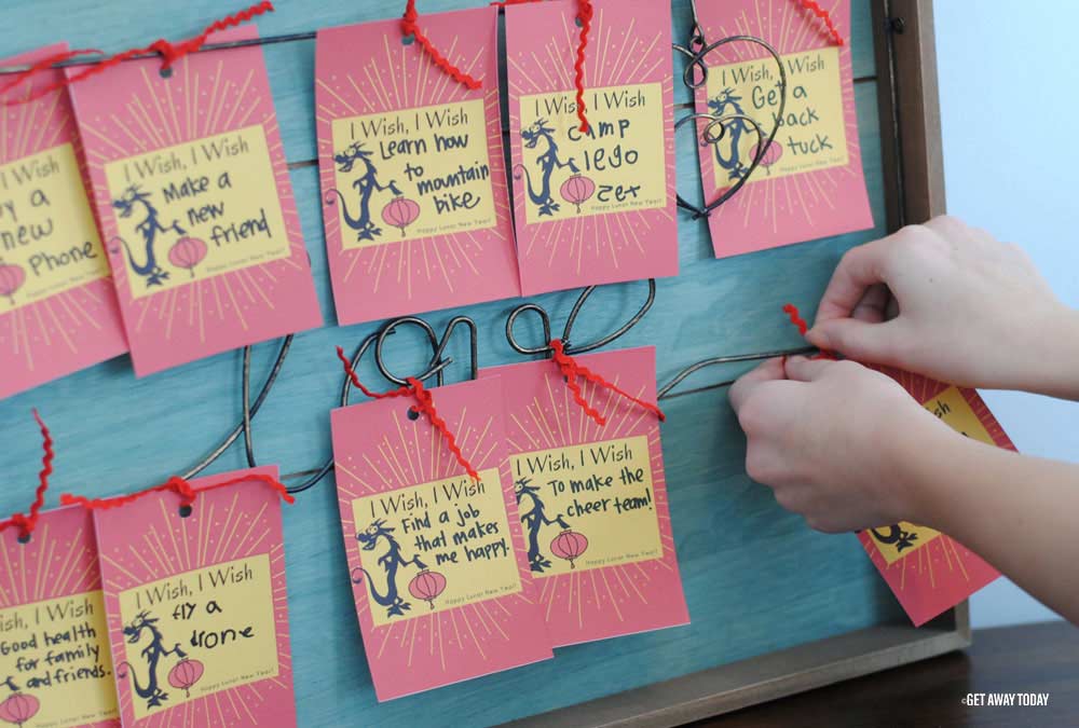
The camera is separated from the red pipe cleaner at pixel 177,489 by 60 cm.
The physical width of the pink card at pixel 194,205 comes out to 8 cm.
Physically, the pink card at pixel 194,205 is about 12 cm in length.
